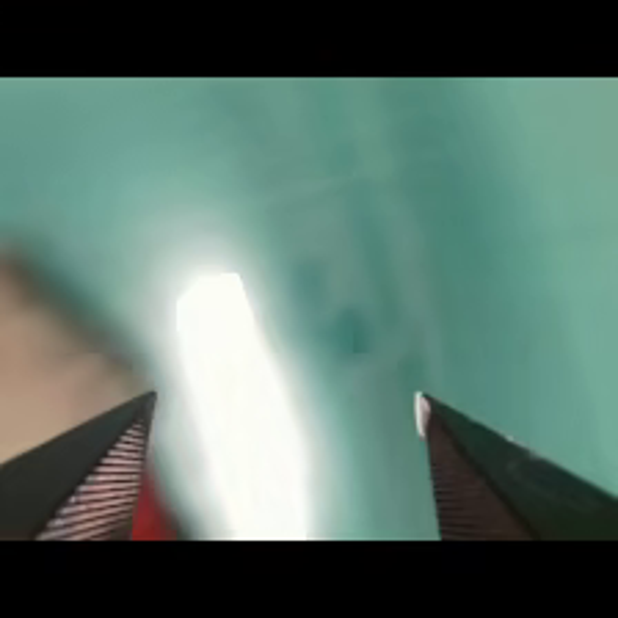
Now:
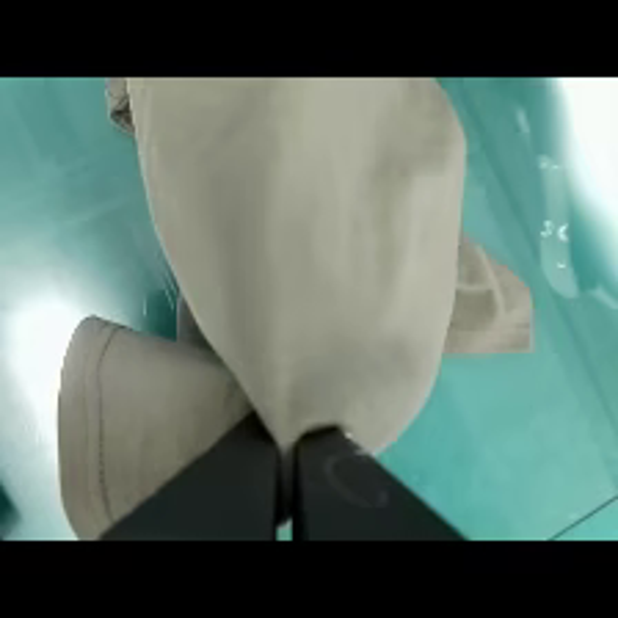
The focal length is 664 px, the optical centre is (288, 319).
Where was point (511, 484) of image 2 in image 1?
out of view
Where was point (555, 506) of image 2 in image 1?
out of view
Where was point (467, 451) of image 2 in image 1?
out of view
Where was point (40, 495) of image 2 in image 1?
out of view
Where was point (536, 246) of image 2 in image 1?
out of view
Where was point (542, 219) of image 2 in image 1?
out of view
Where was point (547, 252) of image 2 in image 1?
out of view
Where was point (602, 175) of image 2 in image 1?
out of view
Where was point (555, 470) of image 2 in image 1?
out of view
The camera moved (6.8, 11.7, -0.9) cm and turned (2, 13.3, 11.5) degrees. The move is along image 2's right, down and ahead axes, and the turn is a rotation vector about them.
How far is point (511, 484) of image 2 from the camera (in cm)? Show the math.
Match in image 1: out of view, so can't triangulate
Depth ≈ 49.3 cm
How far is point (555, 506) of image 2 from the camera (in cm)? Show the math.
Match in image 1: out of view, so can't triangulate
Depth ≈ 49.9 cm
